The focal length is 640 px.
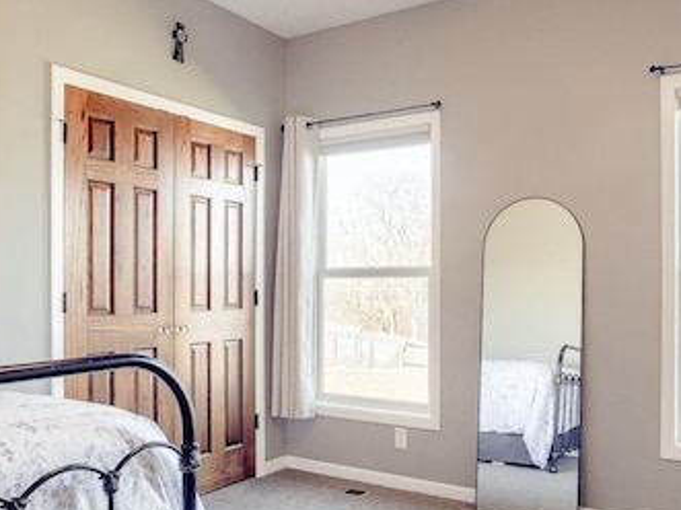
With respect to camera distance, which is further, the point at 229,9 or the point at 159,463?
the point at 229,9

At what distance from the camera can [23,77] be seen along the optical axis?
2923 millimetres

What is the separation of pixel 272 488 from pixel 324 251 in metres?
1.49

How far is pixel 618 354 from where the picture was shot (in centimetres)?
303

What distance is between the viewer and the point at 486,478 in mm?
3294

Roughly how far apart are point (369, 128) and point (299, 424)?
1.92m

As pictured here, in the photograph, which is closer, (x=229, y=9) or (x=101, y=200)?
(x=101, y=200)

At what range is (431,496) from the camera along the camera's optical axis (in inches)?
138

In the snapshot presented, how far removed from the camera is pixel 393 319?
3854 mm

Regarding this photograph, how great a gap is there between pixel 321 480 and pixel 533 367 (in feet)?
4.91

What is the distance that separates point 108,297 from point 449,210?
185 cm

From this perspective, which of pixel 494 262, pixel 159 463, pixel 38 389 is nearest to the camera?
pixel 159 463

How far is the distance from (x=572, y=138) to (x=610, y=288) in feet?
2.57

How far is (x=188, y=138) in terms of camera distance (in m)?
3.62

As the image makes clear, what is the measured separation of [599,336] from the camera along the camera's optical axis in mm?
3086

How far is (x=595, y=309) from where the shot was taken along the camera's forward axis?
311 cm

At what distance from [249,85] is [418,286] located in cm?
161

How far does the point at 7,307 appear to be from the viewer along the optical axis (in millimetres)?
2799

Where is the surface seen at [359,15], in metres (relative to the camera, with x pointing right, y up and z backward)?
(0.12, 1.41, -3.92)

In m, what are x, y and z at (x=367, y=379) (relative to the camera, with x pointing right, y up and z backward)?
(0.17, -0.79, -3.96)

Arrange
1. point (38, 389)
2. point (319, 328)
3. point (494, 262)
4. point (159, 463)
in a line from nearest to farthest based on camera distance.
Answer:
point (159, 463), point (38, 389), point (494, 262), point (319, 328)

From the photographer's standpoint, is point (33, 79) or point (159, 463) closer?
point (159, 463)

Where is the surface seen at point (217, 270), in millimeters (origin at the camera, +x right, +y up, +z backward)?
(-711, -99, -3775)
